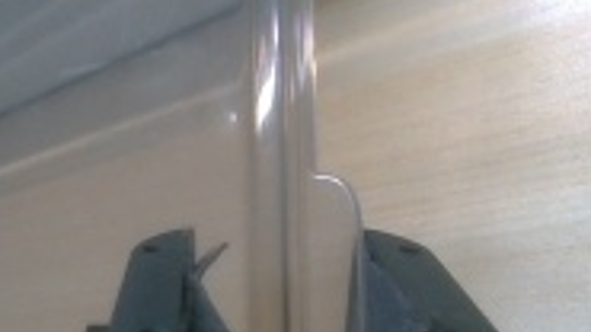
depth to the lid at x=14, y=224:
0.239 m.
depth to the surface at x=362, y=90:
0.186 m.
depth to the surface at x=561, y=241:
0.135 m.
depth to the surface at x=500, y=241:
0.141 m.
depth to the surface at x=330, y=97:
0.192 m.
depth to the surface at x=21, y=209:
0.240 m.
